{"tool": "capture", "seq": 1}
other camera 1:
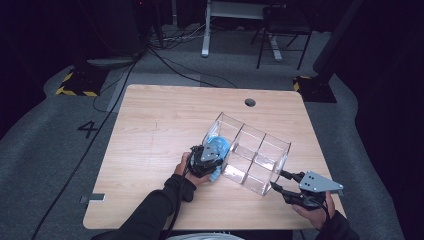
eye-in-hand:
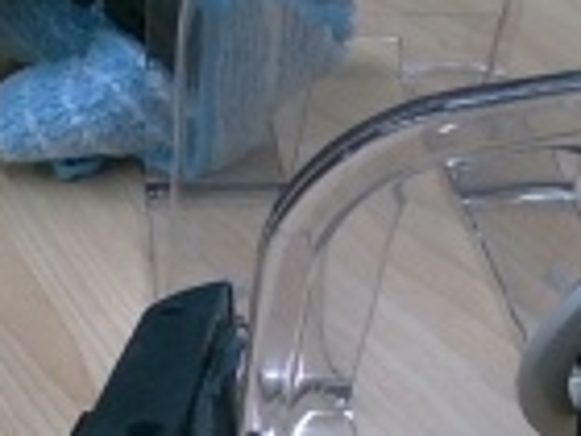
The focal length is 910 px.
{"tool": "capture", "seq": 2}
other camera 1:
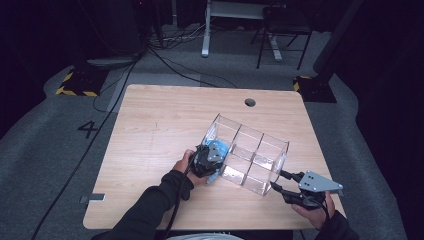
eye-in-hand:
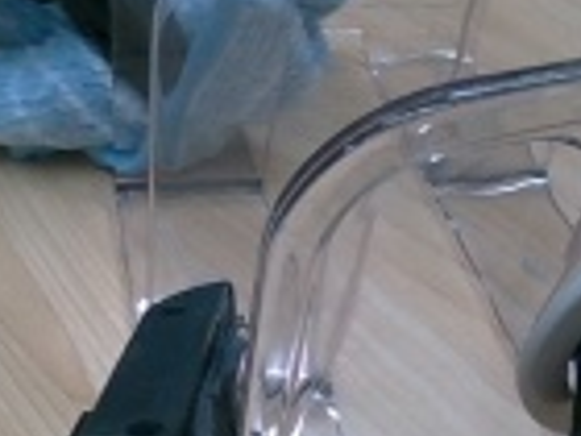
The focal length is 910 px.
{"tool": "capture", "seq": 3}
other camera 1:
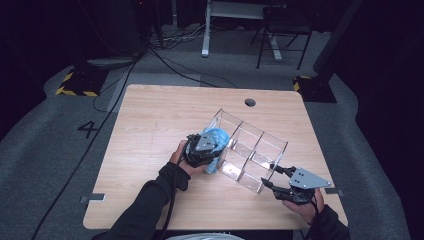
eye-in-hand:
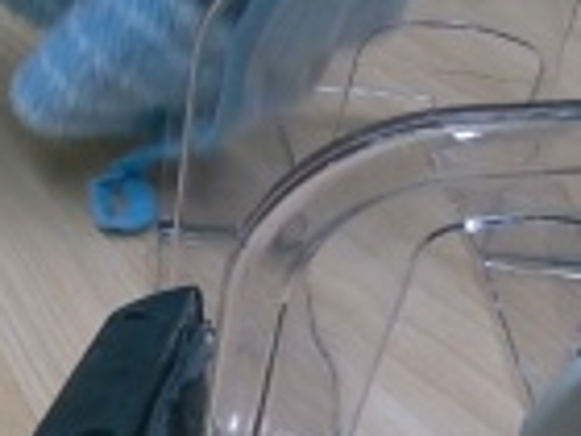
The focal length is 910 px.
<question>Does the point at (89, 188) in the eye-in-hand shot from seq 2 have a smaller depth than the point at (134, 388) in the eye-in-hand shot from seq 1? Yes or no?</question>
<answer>No</answer>
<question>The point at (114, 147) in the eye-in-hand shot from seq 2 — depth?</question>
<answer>28.3 cm</answer>
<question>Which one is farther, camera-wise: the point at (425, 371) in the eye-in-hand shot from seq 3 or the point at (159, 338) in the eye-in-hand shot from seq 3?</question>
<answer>The point at (425, 371) in the eye-in-hand shot from seq 3</answer>
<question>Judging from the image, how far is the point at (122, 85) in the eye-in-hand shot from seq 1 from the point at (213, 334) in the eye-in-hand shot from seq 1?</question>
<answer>18.6 cm</answer>
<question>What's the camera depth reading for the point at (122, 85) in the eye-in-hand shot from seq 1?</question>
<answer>26.4 cm</answer>
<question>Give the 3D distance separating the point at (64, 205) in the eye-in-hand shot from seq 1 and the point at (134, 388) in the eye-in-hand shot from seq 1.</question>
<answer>20.3 cm</answer>
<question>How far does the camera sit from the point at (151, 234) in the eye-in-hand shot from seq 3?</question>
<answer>27.3 cm</answer>
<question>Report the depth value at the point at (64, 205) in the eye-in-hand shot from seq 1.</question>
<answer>27.4 cm</answer>
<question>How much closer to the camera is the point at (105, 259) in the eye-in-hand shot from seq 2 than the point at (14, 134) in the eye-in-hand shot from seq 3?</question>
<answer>4.4 cm</answer>
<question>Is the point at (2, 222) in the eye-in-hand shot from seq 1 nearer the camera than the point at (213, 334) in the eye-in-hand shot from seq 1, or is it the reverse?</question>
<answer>The point at (213, 334) in the eye-in-hand shot from seq 1</answer>
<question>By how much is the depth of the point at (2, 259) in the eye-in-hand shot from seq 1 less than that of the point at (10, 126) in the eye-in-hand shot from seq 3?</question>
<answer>4.9 cm</answer>
